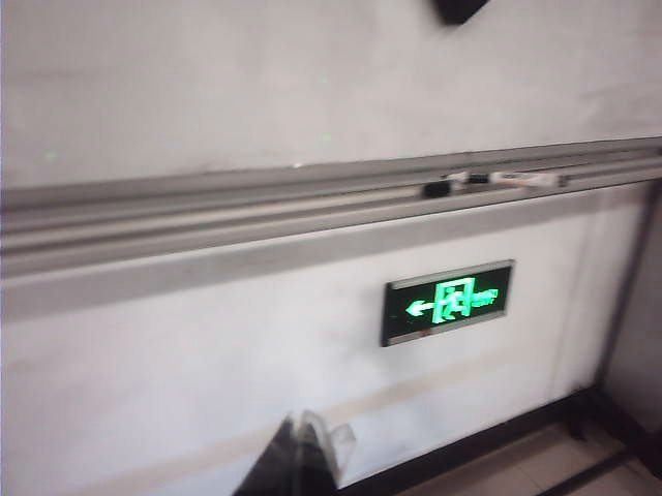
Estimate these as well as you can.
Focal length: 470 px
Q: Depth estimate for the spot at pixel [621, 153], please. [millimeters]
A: 725 millimeters
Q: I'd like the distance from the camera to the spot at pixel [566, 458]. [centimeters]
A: 145.9 centimeters
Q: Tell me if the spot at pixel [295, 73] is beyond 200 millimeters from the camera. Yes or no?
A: Yes
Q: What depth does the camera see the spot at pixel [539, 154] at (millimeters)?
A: 639 millimeters
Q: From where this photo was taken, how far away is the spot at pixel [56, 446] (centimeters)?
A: 78.9 centimeters
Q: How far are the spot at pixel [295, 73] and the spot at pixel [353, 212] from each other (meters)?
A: 0.146 meters
